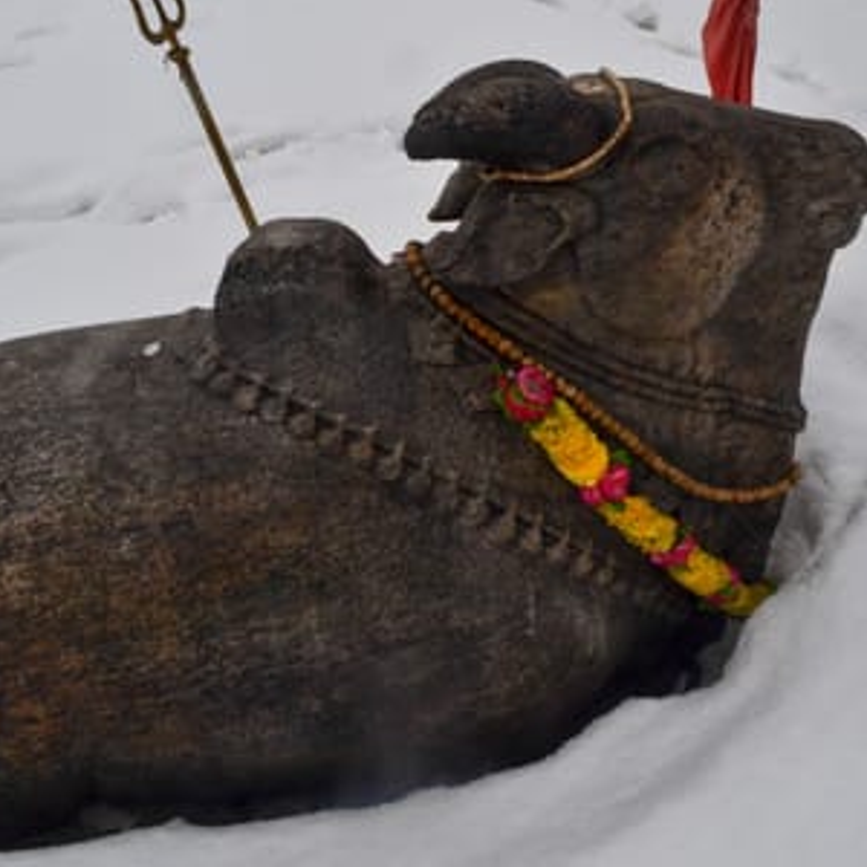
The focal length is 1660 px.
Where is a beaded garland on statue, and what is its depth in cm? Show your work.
Location: (608, 463)
Edges: (406, 264), (758, 605)
Span in pixels = √((758 - 406)² + (605 - 264)²) = 490 px
Real span ≈ 60.4 cm
Distance from the camera = focal length · real span / span in pixels = 1660 · 60.4 / 490 = 204.6 cm
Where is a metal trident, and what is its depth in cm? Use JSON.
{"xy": [183, 65], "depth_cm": 226.9}
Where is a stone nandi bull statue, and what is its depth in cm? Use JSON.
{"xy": [328, 486], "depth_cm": 196.2}
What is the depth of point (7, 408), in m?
1.98
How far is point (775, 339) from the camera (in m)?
2.13
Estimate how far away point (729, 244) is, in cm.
206.0
